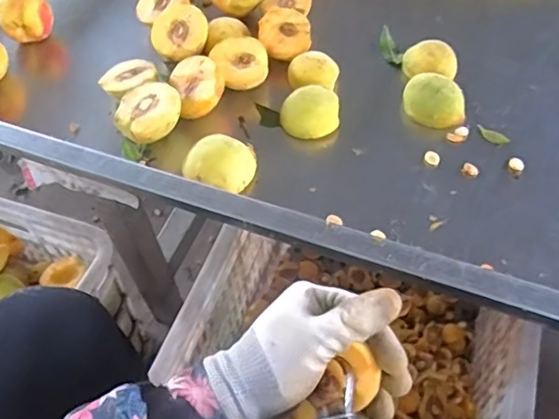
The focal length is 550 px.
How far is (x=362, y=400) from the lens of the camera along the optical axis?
0.346 metres

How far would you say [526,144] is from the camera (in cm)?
53.7

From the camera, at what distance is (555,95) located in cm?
57.9

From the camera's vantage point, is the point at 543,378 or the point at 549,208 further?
the point at 543,378

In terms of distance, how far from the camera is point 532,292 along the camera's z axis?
0.393 metres

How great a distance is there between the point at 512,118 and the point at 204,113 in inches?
12.26

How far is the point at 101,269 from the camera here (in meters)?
0.621

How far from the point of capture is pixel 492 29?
0.655 meters

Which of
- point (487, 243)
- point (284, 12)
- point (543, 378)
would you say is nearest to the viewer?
point (487, 243)

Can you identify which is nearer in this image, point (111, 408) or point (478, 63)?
point (111, 408)

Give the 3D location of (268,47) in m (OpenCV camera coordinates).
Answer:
(-0.012, -0.177, 0.606)

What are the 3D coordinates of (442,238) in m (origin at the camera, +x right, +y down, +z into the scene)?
(0.142, 0.025, 0.481)

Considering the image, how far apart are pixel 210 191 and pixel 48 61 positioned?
0.351 metres

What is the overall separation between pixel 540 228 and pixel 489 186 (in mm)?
57

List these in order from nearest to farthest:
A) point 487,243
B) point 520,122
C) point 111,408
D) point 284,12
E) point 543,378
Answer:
1. point 111,408
2. point 487,243
3. point 520,122
4. point 284,12
5. point 543,378

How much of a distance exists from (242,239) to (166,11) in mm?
278

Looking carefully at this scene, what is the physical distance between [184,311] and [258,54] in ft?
0.922

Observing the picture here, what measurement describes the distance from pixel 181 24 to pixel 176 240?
1.049 ft

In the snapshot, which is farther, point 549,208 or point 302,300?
point 549,208

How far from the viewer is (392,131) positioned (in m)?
0.554

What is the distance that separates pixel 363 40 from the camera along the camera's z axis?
635 millimetres

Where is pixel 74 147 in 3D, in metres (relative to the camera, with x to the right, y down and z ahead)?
(-0.180, -0.054, 0.486)

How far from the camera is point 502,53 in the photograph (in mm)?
627
